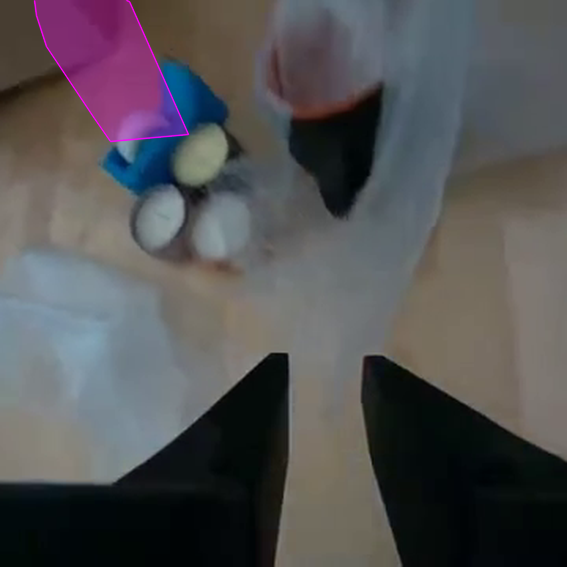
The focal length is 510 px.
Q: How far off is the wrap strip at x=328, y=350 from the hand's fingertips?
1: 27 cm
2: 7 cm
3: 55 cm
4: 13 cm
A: 1
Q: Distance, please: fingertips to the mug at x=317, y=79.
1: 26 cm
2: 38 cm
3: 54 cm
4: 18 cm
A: 1
